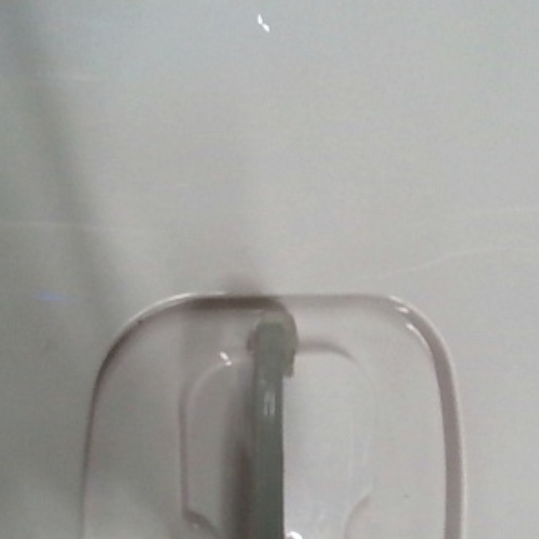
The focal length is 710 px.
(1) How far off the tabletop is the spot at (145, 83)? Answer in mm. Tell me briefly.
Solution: It's 0 mm up.
